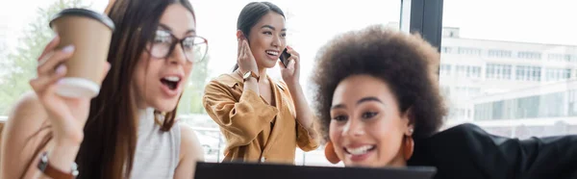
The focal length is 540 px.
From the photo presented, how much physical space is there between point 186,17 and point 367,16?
1.39m

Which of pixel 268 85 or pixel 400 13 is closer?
pixel 268 85

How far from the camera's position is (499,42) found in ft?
6.98

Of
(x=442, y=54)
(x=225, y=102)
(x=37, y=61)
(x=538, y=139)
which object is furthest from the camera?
(x=442, y=54)

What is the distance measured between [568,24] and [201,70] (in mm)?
1411

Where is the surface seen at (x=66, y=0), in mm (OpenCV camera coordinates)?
(-589, -236, 1444)

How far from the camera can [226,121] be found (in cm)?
150

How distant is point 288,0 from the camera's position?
7.29 feet

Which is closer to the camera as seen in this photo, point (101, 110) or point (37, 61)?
point (37, 61)

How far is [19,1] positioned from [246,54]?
1482mm

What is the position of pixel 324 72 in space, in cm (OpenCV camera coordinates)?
(7, -3, 99)

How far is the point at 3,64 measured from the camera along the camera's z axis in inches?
101

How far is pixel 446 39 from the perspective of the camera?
2.02 m

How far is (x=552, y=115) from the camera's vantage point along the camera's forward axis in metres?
2.09

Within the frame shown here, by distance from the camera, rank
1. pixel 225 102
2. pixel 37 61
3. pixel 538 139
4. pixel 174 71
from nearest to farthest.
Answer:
pixel 37 61, pixel 174 71, pixel 538 139, pixel 225 102

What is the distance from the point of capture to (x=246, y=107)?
1.48 meters

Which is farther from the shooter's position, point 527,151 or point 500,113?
point 500,113

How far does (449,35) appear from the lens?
2.02 m

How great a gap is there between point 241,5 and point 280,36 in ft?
1.88

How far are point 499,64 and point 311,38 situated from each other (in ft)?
2.51

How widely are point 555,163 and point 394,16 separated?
122cm

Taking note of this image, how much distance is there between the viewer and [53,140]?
0.74 metres

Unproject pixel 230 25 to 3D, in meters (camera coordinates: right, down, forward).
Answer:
(-0.24, -0.26, 2.22)
